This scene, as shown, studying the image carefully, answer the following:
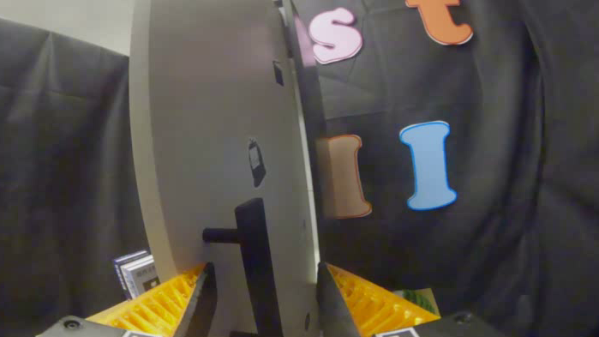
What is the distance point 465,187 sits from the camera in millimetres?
695

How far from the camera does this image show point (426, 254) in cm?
76.8

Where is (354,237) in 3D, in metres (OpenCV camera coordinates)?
(0.177, 0.251, 0.863)

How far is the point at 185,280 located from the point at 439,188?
758 mm

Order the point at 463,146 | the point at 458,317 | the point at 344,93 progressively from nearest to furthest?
1. the point at 458,317
2. the point at 463,146
3. the point at 344,93

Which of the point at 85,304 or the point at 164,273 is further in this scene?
the point at 85,304

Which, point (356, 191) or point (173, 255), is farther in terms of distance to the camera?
point (356, 191)

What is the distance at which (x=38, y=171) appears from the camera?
0.670 m

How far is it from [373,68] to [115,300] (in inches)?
54.99

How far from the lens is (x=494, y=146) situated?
639 mm

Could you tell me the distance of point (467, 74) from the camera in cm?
64.1

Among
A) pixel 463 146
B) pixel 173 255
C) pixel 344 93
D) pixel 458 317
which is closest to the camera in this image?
pixel 458 317

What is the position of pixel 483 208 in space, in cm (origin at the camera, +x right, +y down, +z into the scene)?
(53.2, 13.8, 67.5)

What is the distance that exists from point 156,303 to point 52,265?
41.49 inches

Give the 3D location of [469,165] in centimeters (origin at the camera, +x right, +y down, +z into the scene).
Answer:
(47.5, -0.2, 68.3)

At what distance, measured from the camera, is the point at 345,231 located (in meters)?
0.873

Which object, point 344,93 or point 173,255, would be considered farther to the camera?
point 344,93

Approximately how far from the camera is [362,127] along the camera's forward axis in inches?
31.56

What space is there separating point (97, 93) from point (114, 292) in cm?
99.7

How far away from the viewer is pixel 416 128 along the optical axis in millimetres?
734

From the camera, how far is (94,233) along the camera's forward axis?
34.49 inches

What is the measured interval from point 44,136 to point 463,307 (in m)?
1.622

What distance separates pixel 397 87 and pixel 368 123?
147 mm
